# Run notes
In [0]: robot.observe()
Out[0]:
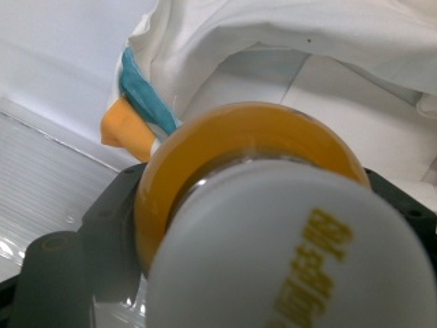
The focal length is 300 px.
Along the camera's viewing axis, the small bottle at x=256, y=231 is 6.1 cm out.
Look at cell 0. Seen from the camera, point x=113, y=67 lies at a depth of 29.7 cm.
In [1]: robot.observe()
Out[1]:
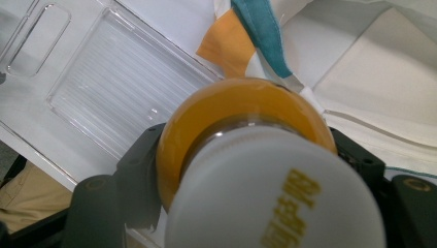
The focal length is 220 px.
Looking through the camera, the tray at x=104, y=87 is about 27.9 cm away.
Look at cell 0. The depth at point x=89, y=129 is 29.9 cm.
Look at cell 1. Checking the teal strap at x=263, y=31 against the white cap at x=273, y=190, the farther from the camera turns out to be the teal strap.
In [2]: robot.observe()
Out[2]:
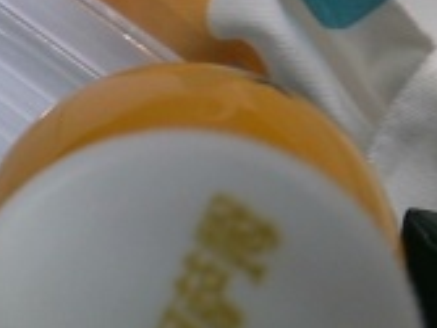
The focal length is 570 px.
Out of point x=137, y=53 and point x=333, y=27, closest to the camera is point x=333, y=27.
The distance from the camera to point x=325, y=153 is 8.6 cm.
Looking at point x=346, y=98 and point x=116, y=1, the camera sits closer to point x=346, y=98.
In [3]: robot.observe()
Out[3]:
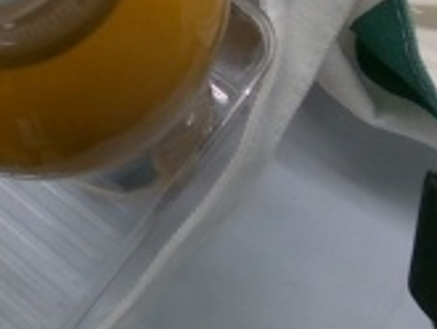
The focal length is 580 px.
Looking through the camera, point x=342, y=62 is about 16.5 cm away.
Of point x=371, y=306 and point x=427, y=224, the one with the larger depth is point x=371, y=306.
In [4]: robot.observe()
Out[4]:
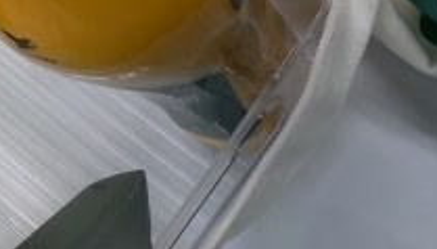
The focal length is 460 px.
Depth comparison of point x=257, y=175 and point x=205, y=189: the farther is point x=205, y=189.
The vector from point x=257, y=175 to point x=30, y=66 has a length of 16.2 cm.
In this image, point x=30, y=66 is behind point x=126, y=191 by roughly 16.2 cm.
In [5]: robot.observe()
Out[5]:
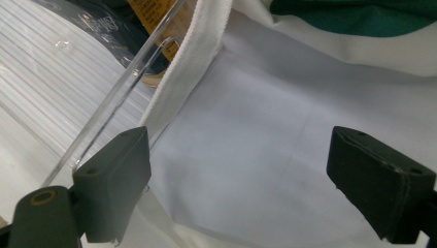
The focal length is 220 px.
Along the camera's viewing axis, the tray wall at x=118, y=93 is 18.4 cm out.
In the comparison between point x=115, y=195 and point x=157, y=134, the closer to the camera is point x=115, y=195.
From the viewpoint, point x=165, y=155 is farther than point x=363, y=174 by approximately 9.4 cm.
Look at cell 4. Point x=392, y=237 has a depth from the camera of 18.3 cm.
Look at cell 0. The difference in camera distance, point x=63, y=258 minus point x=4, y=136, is -23.4 cm.
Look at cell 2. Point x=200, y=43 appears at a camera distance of 15.0 cm.
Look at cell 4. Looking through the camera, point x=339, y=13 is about 13.7 cm away.
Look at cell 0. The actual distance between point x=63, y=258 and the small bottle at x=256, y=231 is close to 4.6 cm.
